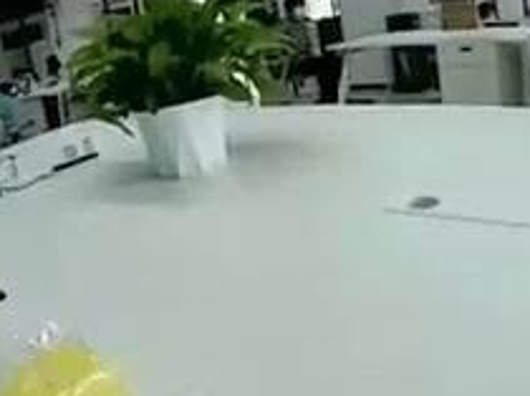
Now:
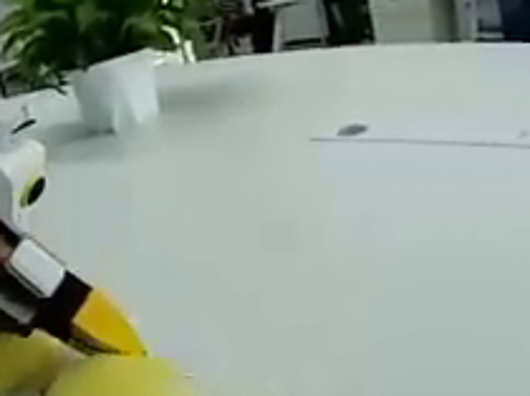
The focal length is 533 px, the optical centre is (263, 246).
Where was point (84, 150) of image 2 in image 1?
[147, 193]
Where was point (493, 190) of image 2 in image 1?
out of view
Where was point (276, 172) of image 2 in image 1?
[346, 245]
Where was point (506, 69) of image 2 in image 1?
out of view
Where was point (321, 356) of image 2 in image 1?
out of view
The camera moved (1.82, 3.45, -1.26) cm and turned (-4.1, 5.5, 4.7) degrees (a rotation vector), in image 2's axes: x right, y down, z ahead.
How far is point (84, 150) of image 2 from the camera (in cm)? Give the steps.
Match in image 1: (147, 193)
Lens distortion: too large to triangulate
Estimated depth ≈ 83.8 cm
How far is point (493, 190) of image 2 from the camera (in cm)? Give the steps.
Match in image 1: out of view, so can't triangulate
Estimated depth ≈ 44.3 cm
